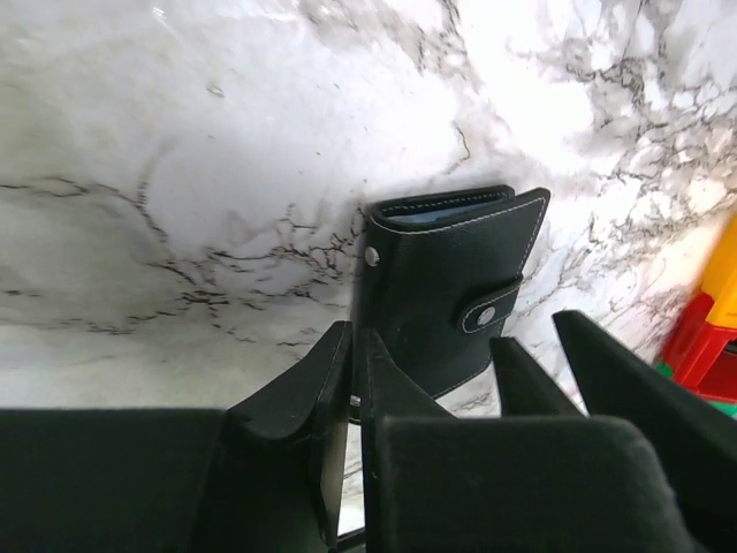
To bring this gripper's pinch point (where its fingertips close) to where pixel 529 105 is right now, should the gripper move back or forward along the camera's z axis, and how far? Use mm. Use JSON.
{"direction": "forward", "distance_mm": 19}

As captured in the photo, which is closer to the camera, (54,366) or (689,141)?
(54,366)

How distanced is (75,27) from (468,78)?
0.108 metres

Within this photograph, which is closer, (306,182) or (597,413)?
(306,182)

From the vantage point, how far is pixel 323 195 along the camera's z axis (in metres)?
0.140

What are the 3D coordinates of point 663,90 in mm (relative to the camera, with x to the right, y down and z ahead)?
(140, -92, 214)

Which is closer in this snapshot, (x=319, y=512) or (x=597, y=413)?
(x=319, y=512)

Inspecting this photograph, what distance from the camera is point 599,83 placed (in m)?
0.184

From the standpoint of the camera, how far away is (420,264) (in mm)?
153

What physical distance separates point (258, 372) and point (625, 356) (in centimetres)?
14.1

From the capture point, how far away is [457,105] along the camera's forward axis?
14.9cm

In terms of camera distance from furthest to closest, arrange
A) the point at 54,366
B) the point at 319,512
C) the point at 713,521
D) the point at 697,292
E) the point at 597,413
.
the point at 697,292 → the point at 597,413 → the point at 713,521 → the point at 54,366 → the point at 319,512

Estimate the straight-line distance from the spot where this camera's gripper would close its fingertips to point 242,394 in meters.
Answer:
0.053

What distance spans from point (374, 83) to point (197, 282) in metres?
0.077

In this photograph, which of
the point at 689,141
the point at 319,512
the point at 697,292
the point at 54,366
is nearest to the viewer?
the point at 319,512

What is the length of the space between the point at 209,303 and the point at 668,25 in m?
0.215

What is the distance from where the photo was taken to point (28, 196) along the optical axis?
0.319 feet

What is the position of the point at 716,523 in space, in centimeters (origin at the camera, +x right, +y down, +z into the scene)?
(12.0, 8.4, 15.5)

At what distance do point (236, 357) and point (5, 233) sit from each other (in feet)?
0.255

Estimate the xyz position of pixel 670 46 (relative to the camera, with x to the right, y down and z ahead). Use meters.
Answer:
(0.132, -0.104, 0.197)

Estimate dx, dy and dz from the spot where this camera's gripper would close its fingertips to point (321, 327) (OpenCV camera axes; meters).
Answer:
(-0.013, -0.001, 0.025)

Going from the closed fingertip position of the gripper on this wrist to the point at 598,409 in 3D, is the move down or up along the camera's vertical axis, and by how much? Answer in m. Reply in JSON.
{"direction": "down", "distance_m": 0.036}

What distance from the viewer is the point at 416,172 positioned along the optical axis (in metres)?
0.156

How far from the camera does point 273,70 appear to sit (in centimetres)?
11.1

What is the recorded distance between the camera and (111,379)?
0.442 ft

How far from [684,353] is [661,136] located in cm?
34.1

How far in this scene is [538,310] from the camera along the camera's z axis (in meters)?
0.271
